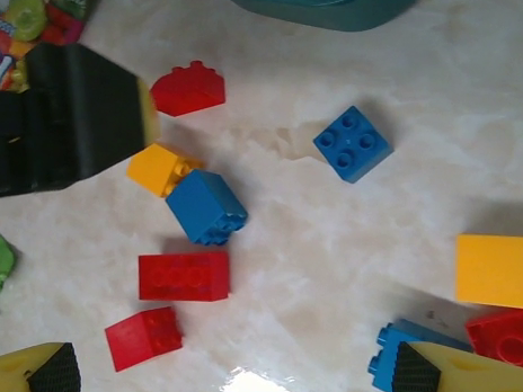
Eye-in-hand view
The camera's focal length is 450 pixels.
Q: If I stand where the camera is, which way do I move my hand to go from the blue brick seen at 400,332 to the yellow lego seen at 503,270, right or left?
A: right
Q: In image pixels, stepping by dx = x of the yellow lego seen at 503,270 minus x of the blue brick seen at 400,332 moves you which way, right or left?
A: right
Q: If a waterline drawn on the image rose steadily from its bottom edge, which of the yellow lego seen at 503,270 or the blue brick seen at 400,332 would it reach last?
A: the yellow lego
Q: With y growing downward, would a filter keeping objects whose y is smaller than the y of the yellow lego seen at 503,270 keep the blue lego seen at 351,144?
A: yes
